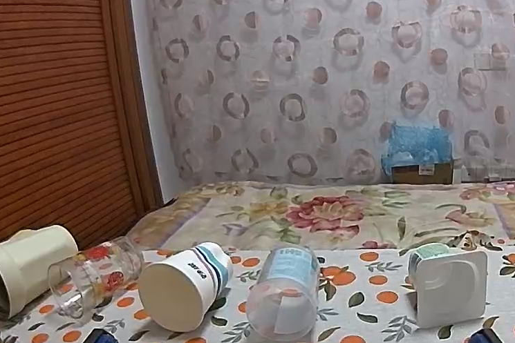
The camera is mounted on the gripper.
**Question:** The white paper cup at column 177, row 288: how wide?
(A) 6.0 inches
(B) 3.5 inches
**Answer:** (B) 3.5 inches

